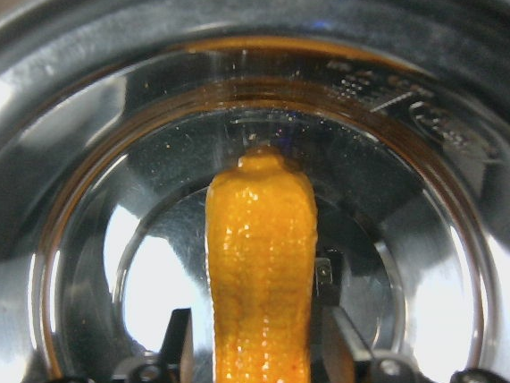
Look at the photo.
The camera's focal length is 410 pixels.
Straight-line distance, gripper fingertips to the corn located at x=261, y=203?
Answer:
Approx. 0.054 meters
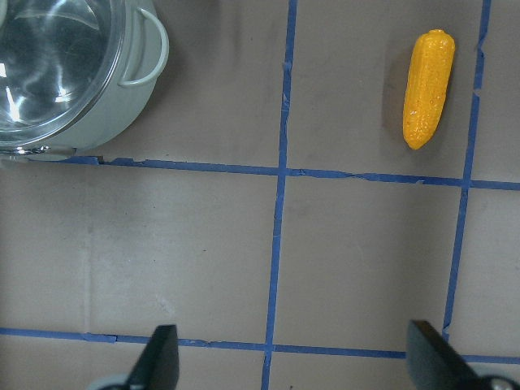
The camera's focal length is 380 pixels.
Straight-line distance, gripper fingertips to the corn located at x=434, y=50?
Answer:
Approx. 0.389 meters
